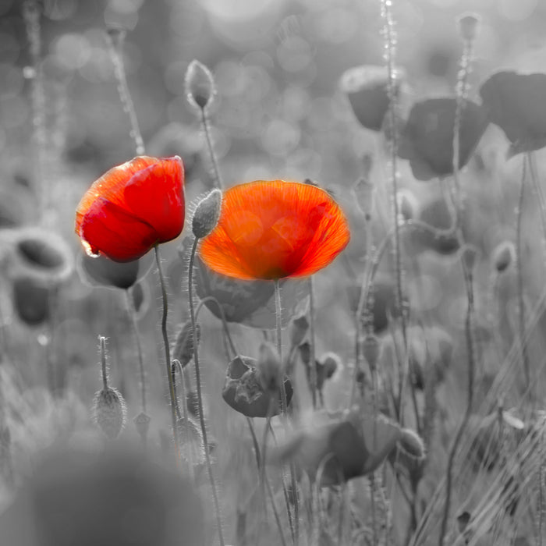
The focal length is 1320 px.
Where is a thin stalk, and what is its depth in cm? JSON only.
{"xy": [520, 277], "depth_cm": 72.4}
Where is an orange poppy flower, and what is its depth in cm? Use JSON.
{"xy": [275, 232], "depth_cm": 54.1}
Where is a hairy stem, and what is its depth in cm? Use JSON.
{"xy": [168, 350], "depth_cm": 54.6}
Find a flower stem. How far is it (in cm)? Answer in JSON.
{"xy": [284, 398], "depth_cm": 53.8}
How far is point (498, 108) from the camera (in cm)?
69.3
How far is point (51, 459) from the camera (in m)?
0.412
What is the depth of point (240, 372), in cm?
55.2
